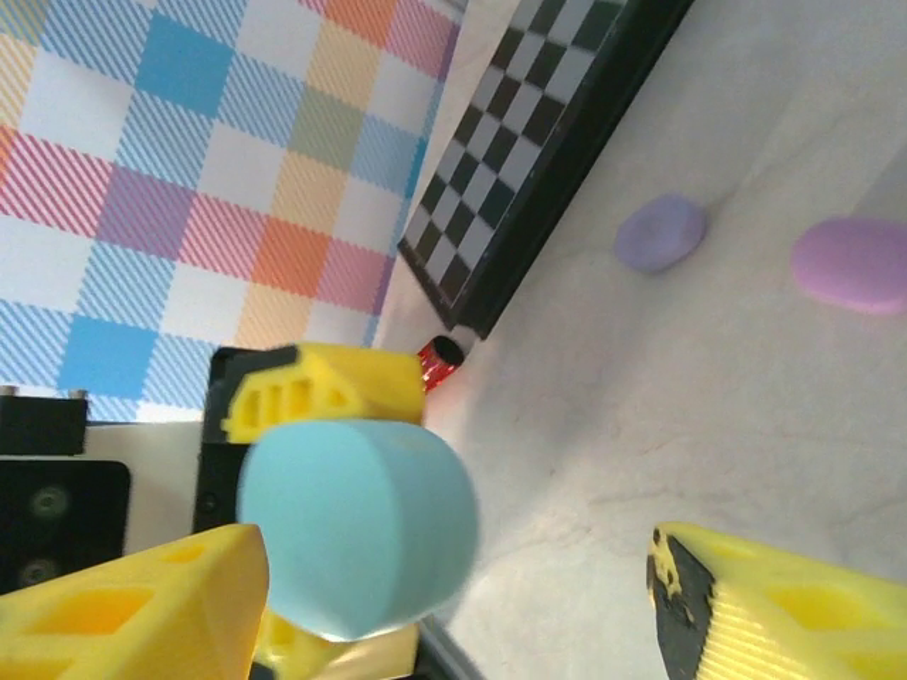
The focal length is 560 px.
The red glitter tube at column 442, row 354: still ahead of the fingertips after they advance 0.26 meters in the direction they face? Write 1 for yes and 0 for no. 1
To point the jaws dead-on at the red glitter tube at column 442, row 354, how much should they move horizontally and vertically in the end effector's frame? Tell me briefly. Move the gripper 0.007 meters left and 0.178 meters down.
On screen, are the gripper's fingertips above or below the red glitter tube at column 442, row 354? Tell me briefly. The gripper's fingertips appear below the red glitter tube at column 442, row 354 in the 2D image.
